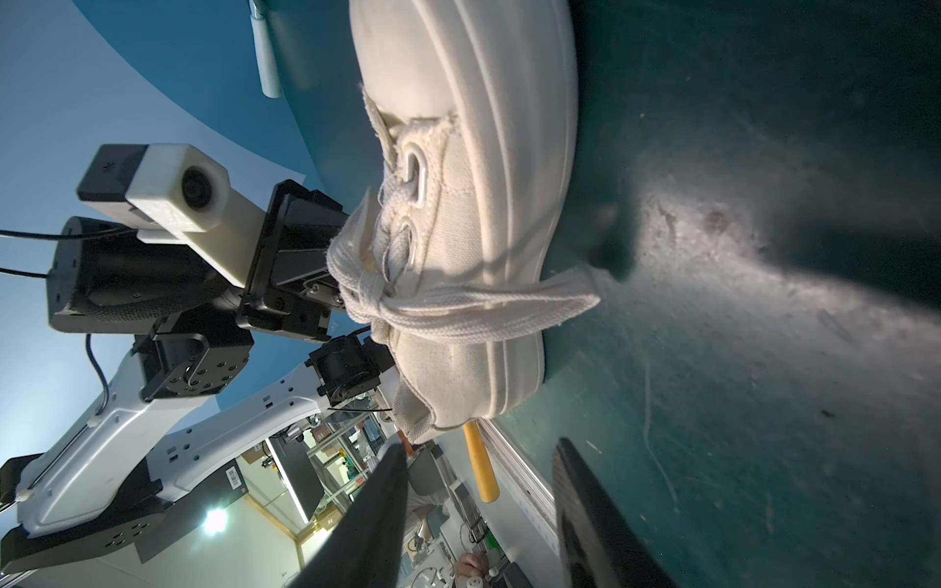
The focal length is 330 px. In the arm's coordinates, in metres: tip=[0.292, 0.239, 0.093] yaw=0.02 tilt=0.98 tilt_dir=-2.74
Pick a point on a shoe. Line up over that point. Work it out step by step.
Shoe: at (436, 254)
Going straight down, the gripper lands at: (642, 311)
Gap right in the image ≈ -0.063 m
Gap up in the image ≈ 0.012 m
Image right, in the arm's axes = (cos(yaw), sin(yaw)) = (cos(0.02), sin(0.02)) = (1.000, 0.020)
Image up, in the arm's axes = (-sin(yaw), cos(yaw)) = (-0.020, 1.000)
Move = gap right × image right + gap up × image up = -0.063 × (1.000, 0.020) + 0.012 × (-0.020, 1.000) = (-0.063, 0.011) m
Goal = tip + move = (0.292, 0.239) + (-0.063, 0.011) = (0.229, 0.250) m
Distance to move = √((-0.063)² + 0.011²) = 0.064 m
Lined up before the move (within 0.02 m)? 0.064 ≥ 0.02, so no
